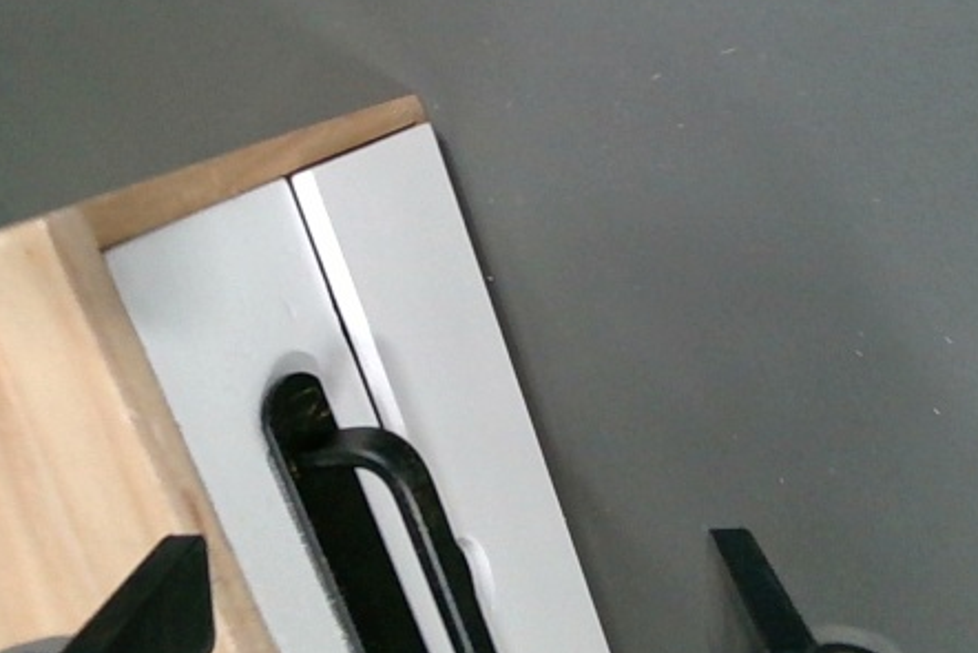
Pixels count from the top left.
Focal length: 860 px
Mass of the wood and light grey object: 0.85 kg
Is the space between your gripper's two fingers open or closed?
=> Your gripper's fingers are spread open.
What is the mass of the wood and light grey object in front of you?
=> 0.85 kg
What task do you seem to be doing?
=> You seem to be reaching for the black handle on the wood and light grey object, perhaps to pull it.
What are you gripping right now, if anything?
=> Nothing that can be seen
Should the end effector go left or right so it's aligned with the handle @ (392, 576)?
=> Left.
